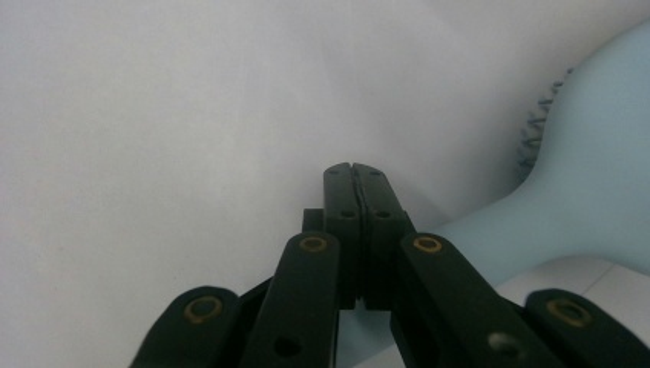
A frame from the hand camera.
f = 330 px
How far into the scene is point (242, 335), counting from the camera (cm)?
It's roughly 5.9 cm from the lens.
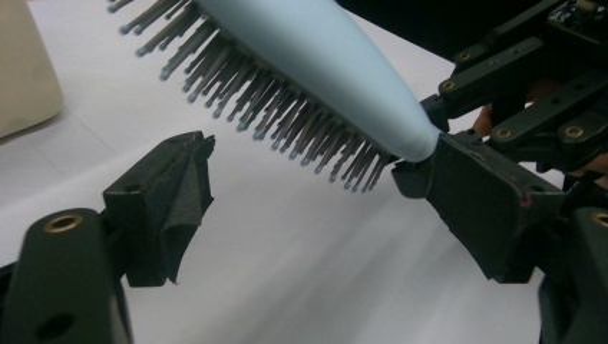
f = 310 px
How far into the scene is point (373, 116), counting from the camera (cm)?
It's roughly 10.2 cm from the lens.
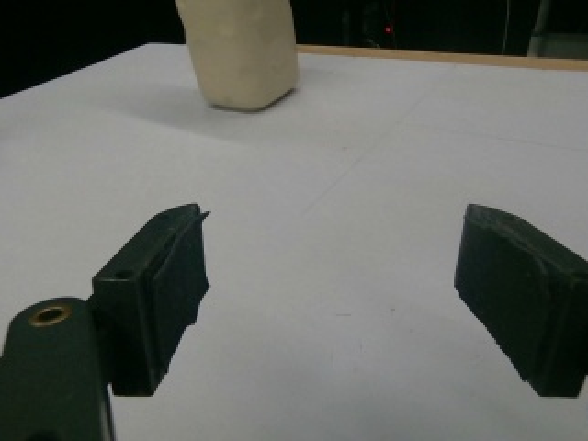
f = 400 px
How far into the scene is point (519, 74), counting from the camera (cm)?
It's roughly 36.3 cm from the lens.
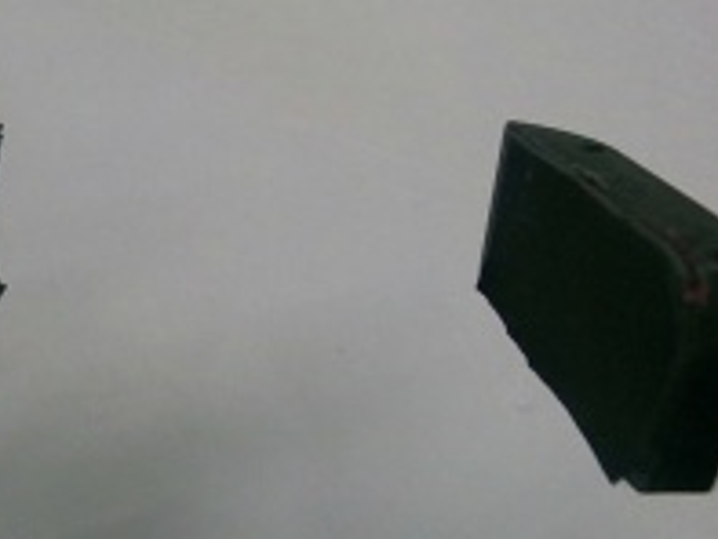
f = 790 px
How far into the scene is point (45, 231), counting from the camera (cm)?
It's roughly 15.7 cm from the lens.
